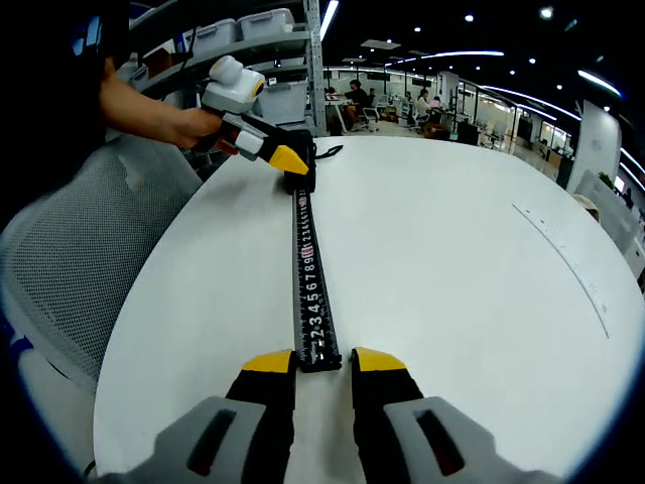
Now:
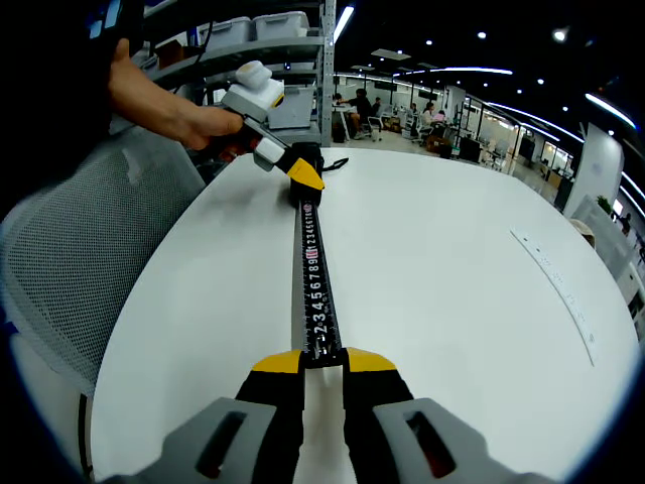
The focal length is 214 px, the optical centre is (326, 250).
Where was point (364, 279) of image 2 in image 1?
[362, 261]
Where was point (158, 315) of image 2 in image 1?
[157, 311]
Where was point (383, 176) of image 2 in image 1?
[379, 161]
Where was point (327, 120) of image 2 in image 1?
[320, 113]
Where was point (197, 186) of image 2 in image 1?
[194, 185]
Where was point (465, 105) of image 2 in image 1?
[459, 90]
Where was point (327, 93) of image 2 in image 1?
[317, 86]
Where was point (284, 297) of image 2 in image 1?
[280, 284]
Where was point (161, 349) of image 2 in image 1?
[160, 344]
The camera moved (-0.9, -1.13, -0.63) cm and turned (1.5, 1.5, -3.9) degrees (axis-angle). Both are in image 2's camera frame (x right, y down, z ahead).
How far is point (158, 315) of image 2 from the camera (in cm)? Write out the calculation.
In image 1: (157, 311)
Lens distortion: too large to triangulate
Depth ~ 15.4 cm
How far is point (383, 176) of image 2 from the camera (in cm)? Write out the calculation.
In image 1: (379, 161)
Lens distortion: too large to triangulate
Depth ~ 42.0 cm
